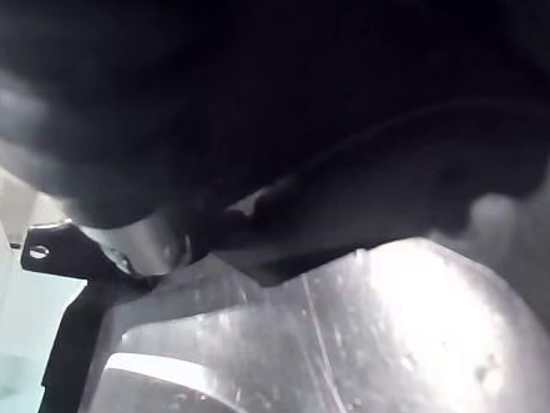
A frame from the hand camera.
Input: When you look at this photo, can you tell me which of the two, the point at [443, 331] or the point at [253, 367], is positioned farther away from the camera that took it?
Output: point at [253, 367]
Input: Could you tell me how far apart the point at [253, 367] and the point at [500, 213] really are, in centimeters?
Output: 8.3
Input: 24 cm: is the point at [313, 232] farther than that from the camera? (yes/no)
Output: No
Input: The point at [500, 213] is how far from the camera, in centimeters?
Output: 8.7
